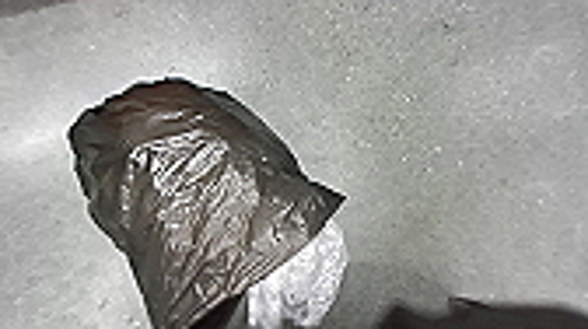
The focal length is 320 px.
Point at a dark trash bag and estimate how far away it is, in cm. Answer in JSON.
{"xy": [208, 208], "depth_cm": 34.4}
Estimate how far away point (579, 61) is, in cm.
89.5
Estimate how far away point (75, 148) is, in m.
0.40
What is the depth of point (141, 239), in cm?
34.3
